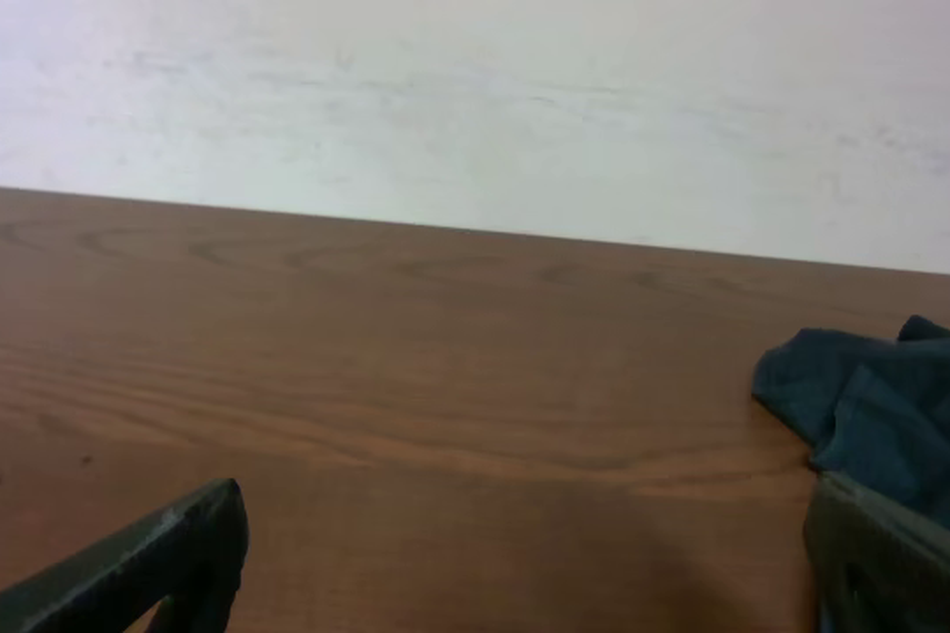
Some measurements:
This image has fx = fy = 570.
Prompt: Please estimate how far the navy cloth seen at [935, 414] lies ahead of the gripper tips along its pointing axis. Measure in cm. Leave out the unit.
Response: 21.7

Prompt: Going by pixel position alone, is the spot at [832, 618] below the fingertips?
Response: yes

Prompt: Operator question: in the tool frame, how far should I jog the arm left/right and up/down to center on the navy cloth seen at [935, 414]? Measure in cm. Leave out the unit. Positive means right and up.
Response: [25.0, -12.7]

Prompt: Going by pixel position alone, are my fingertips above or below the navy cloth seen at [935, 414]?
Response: below

